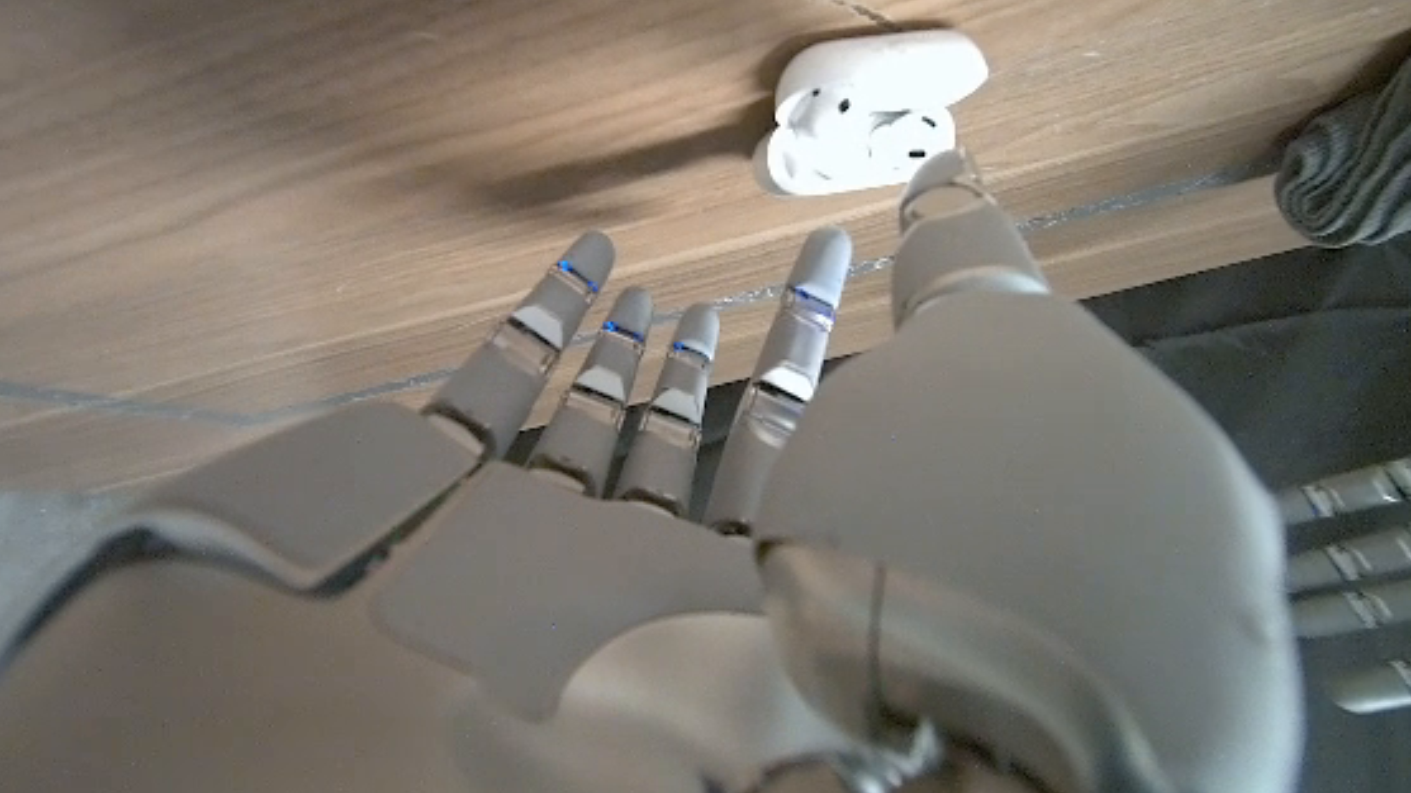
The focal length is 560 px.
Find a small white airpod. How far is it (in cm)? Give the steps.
Pixel: (867, 92)
Edge pixels: (860, 40), (880, 185)
Apparent span = sqrt((880 - 860)^2 + (185 - 40)^2) = 146 px
Physical span: about 4.3 cm
Depth = focal length * physical span / apparent span = 560 * 4.3 / 146 = 16.5 cm
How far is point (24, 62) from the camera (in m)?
0.12
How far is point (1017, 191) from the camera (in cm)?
27.9
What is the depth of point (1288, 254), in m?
0.58
